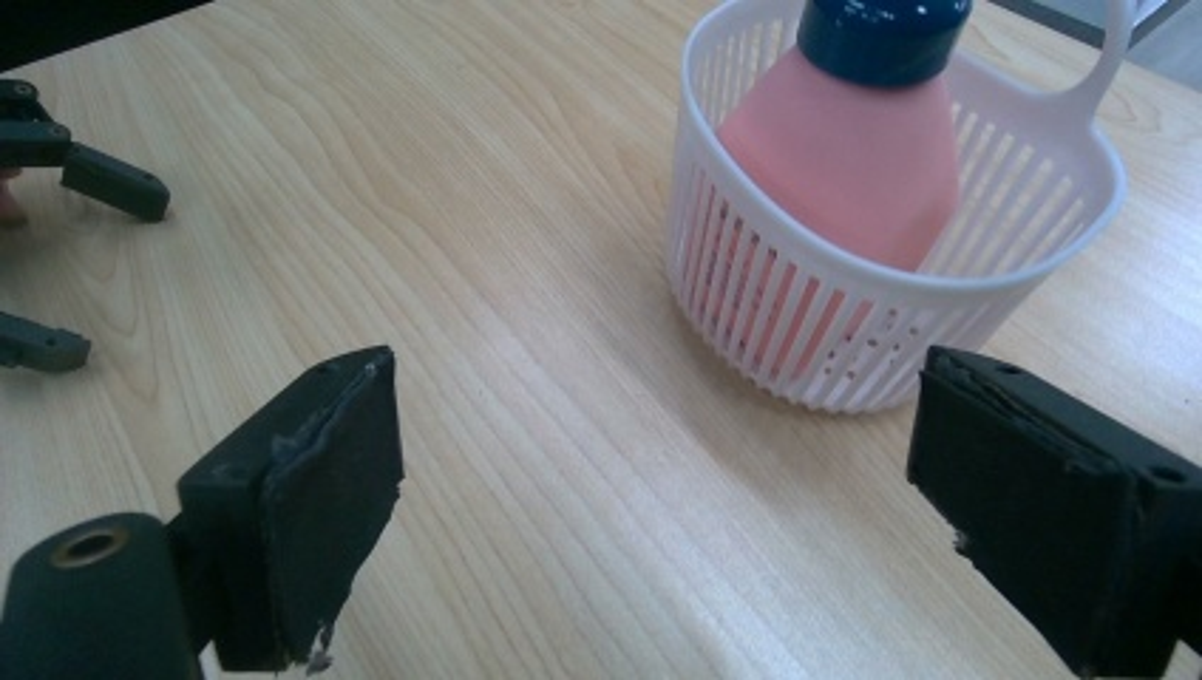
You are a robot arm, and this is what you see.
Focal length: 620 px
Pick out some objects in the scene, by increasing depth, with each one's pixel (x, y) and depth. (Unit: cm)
1. pink bottle: [849, 131]; 15.9 cm
2. white plastic basket: [815, 324]; 17.7 cm

